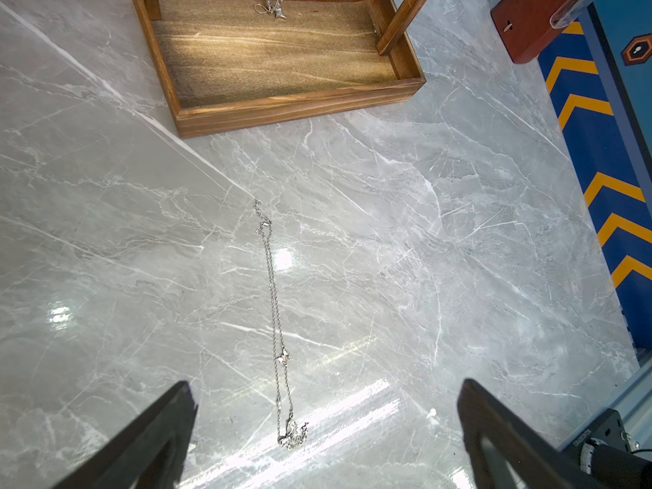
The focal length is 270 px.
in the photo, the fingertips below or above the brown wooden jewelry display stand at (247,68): Below.
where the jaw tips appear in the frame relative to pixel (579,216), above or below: Below.
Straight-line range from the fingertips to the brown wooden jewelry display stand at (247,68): 12.4 inches.
